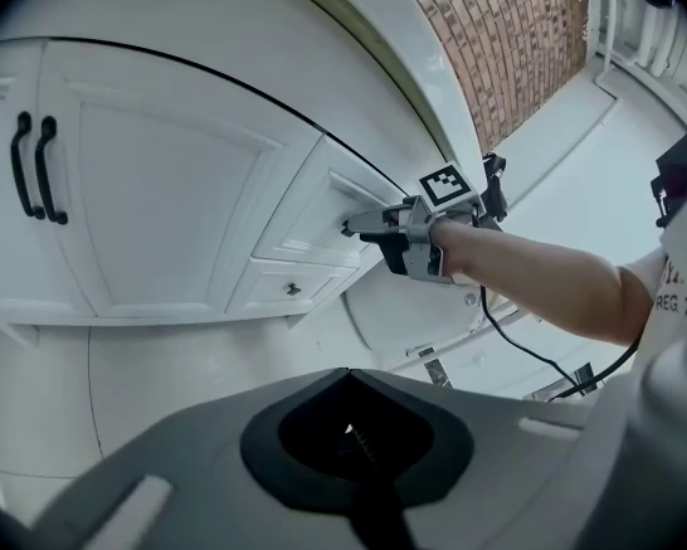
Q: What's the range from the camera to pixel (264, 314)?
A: 528 mm
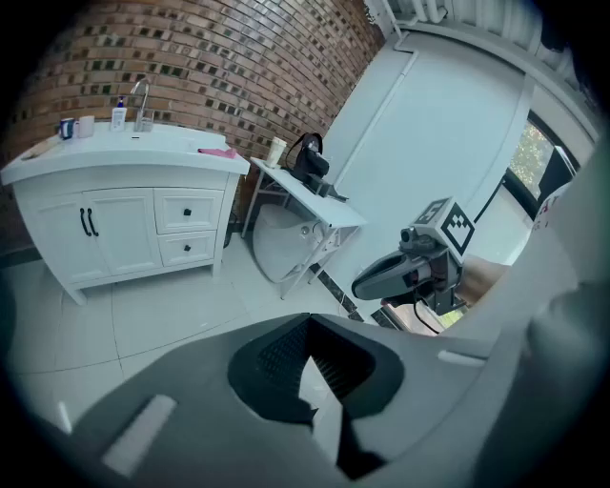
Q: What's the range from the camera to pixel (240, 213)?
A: 1292 mm
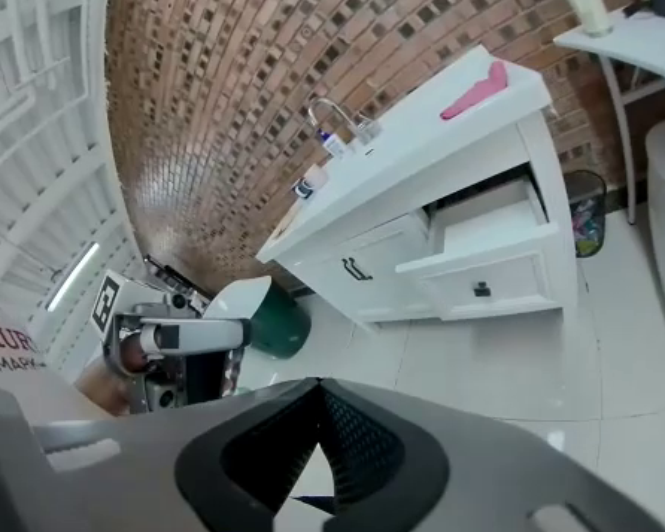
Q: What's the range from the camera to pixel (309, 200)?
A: 1116 mm
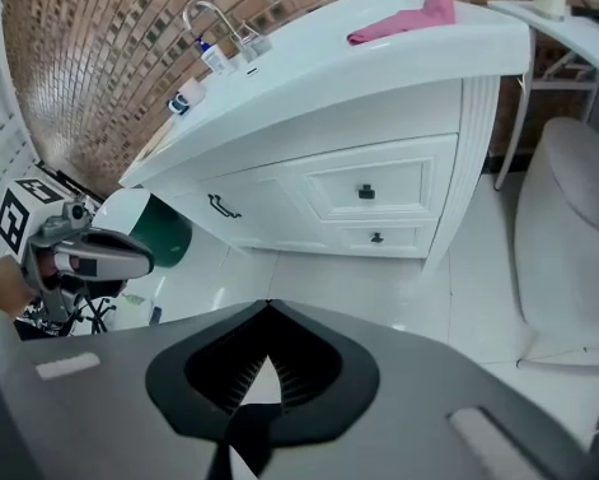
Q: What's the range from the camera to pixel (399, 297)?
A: 741 mm
